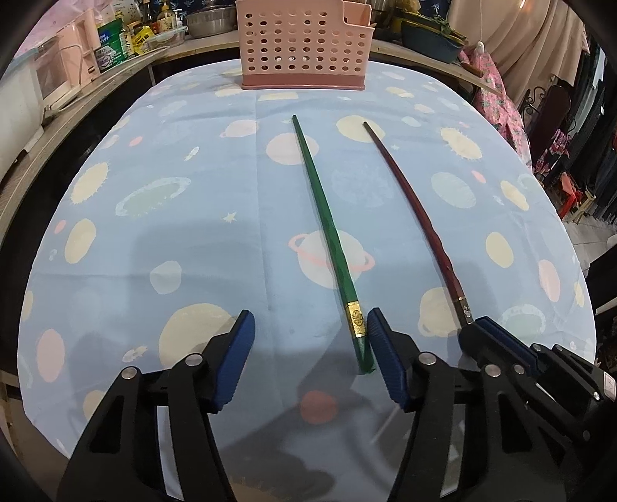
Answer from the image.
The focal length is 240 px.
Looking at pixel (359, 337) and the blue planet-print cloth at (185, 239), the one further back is the blue planet-print cloth at (185, 239).
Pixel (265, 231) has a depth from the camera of 153 millimetres.
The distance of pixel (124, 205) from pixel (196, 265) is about 106 millimetres.
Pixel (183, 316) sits 121 millimetres from the camera.
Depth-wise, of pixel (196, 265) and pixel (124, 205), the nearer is pixel (196, 265).
